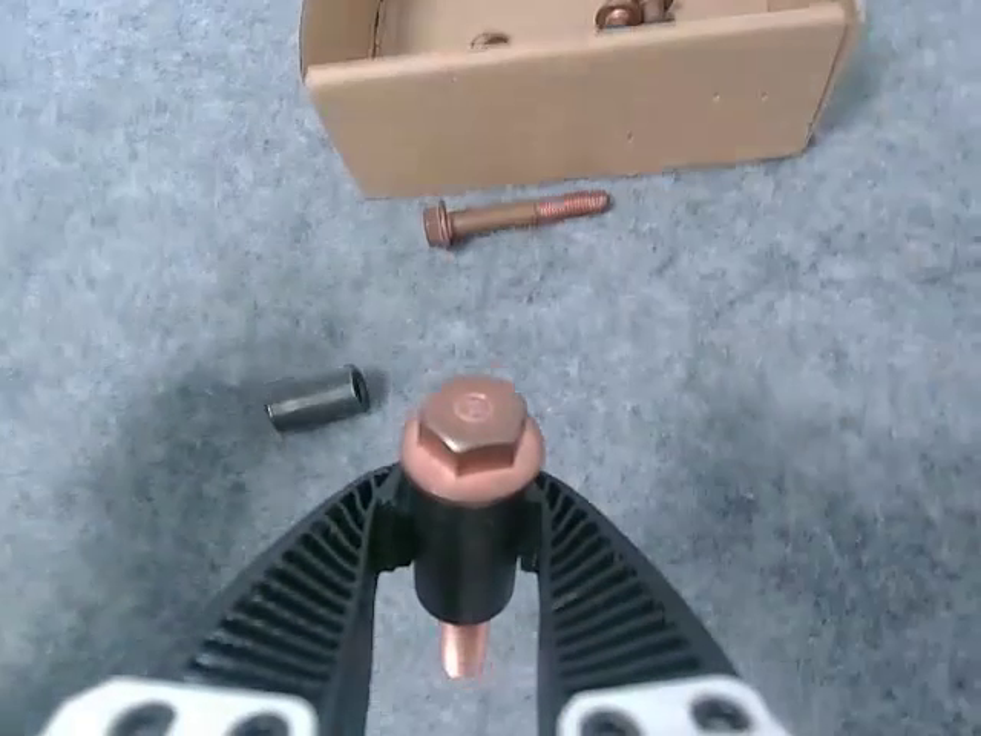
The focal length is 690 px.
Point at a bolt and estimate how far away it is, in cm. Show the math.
Location: (445, 226)
Endpoints: (423, 226), (598, 214)
Apparent span = √((598 − 423)² + (226 − 214)²) = 175 px
True span ≈ 7.2 cm
Distance from the camera = focal length × true span ÷ apparent span = 690 × 7.2 ÷ 175 = 28.4 cm
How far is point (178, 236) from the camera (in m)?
0.32
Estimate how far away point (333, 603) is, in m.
0.09
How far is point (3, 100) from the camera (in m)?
0.38
